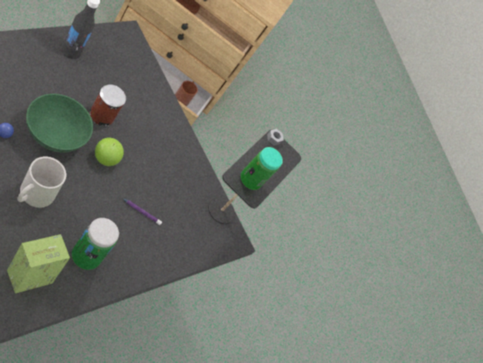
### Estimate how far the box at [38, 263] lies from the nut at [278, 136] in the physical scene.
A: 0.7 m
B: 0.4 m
A

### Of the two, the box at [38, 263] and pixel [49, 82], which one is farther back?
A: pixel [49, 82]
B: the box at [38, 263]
A

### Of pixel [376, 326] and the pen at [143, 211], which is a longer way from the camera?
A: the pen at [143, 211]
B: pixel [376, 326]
B

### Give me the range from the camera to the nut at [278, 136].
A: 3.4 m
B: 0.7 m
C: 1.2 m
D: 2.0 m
D

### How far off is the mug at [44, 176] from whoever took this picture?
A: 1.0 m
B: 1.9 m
B

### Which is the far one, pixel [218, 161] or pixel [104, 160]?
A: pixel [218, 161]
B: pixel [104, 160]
A

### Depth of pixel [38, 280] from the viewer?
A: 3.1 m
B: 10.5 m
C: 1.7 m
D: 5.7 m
C

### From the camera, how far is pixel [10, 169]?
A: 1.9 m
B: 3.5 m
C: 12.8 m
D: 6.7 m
A

